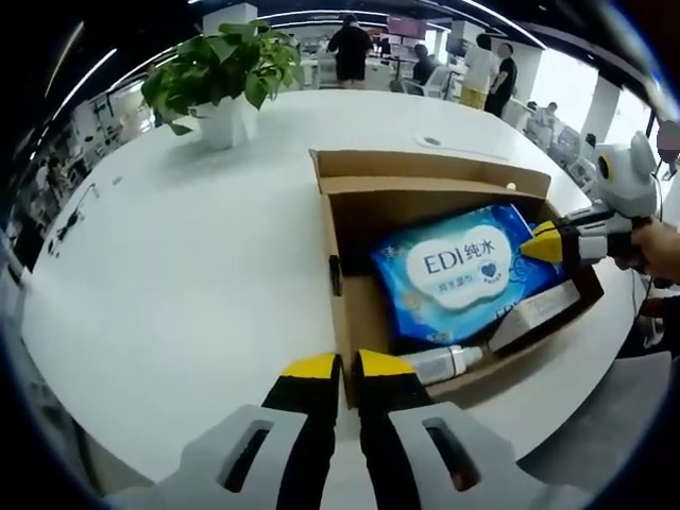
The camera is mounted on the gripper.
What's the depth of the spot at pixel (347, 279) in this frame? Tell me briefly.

Roughly 22.8 centimeters.

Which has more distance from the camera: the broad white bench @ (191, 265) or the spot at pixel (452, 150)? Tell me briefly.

The spot at pixel (452, 150) is farther.

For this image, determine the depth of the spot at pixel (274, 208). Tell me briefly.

The depth is 29.6 centimeters.

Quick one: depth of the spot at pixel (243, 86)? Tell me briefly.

Looks like 31.5 centimeters.

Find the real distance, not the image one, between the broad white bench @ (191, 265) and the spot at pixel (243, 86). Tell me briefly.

I get 35.3 centimeters.

